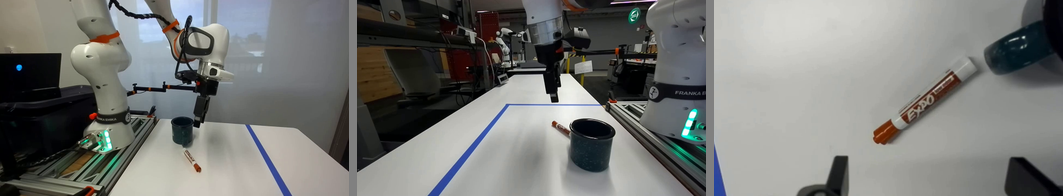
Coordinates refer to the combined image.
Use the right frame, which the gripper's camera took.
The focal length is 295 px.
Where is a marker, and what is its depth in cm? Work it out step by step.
Position in the image: (927, 103)
Edge pixels: (873, 140), (972, 62)
Apparent span = sqrt((972 - 873)**2 + (140 - 62)**2) = 126 px
Actual span ~ 12.1 cm
Distance = focal length * actual span / apparent span = 295 * 12.1 / 126 = 28.3 cm
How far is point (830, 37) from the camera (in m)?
0.31
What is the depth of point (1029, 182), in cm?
13.7
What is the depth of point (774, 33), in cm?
32.6
